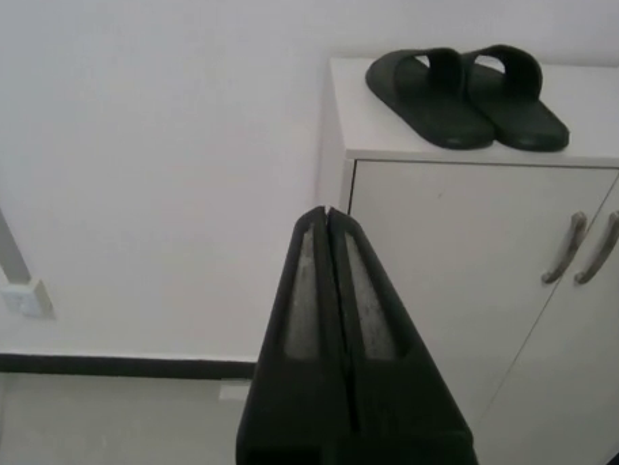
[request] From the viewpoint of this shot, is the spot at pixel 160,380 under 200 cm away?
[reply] Yes
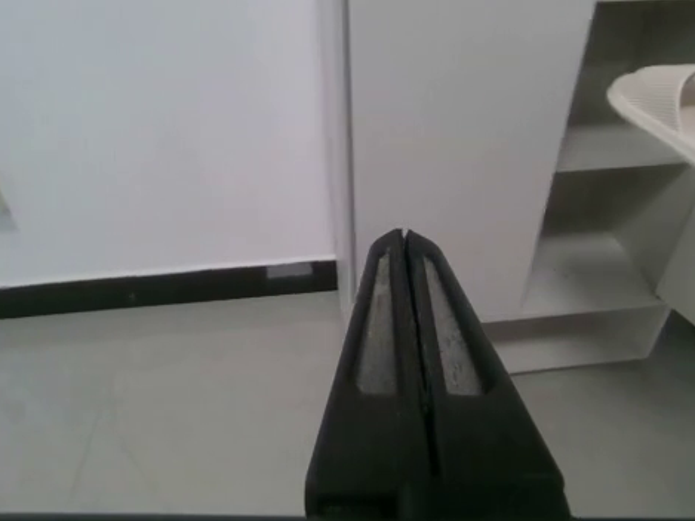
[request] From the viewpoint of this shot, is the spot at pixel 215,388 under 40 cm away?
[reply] No
